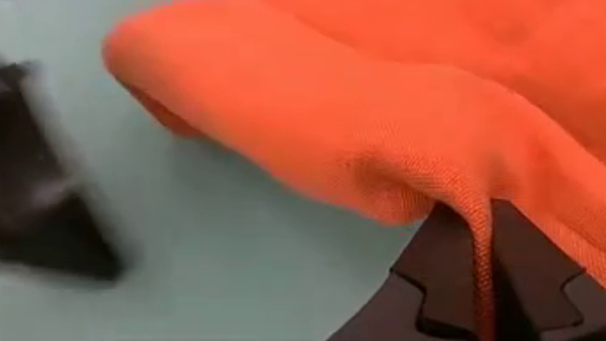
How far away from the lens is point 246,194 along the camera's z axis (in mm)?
252

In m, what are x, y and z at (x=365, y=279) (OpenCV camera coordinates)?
(0.024, 0.040, 0.215)

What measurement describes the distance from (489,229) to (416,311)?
1.12 inches

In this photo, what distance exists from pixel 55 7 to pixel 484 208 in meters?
0.328

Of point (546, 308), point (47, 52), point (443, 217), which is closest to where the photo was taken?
point (546, 308)

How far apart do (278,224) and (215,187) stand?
0.124 feet

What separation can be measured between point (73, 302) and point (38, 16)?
177mm

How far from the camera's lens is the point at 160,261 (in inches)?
10.44

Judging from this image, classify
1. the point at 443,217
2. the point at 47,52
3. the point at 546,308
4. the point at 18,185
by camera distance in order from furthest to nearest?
the point at 47,52 → the point at 18,185 → the point at 443,217 → the point at 546,308

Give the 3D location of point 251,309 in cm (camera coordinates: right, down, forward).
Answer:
(-1.9, 5.4, 23.5)

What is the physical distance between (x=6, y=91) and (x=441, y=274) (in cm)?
18.2

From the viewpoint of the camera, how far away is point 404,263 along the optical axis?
0.254ft

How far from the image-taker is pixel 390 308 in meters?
0.066

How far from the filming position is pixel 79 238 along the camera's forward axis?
0.228 meters

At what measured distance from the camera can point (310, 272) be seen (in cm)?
22.7

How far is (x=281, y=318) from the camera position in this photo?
227 mm

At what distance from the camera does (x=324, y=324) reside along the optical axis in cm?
21.9

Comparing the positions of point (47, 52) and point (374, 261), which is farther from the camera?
point (47, 52)

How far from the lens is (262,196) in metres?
0.248

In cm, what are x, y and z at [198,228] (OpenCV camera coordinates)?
(-4.3, 2.4, 26.0)

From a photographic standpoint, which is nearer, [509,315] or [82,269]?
[509,315]

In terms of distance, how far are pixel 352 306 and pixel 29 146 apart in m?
0.125

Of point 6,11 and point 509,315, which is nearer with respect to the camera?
point 509,315
